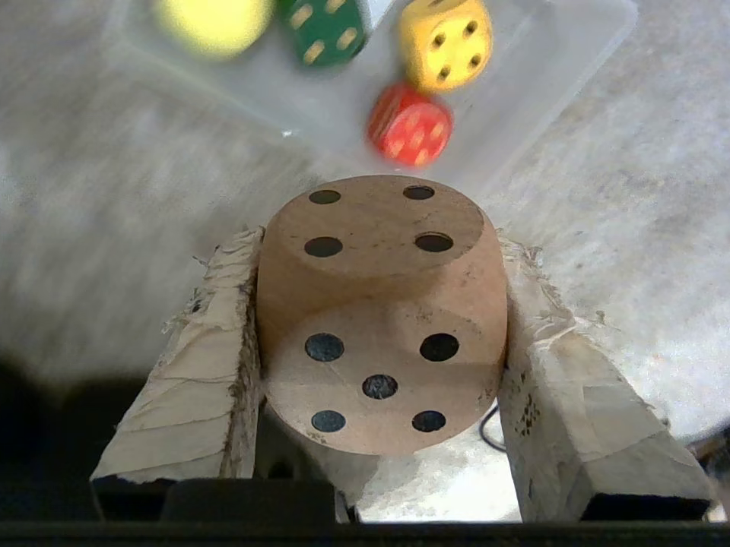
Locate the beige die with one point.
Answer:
(379, 318)

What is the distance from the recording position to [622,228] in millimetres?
528

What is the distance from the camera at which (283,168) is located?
0.394 meters

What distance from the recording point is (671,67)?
0.425 m

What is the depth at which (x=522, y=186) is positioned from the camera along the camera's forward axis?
1.520ft

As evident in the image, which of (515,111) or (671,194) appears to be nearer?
(515,111)

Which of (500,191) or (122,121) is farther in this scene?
(500,191)

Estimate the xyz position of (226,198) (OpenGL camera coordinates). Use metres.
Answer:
(-0.116, 0.062, -0.399)

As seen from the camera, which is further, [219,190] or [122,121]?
[219,190]

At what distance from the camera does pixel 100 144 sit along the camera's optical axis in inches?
13.70

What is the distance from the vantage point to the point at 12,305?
1.346ft

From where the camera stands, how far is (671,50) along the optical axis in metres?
0.416

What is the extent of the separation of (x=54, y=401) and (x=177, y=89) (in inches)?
13.82

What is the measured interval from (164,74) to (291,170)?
0.383 ft

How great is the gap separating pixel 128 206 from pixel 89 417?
0.222m

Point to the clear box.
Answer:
(526, 77)

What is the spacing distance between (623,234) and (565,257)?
6.6cm

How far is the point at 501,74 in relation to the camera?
385 mm

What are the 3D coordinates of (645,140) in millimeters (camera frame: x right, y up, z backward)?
(258, 122, -466)
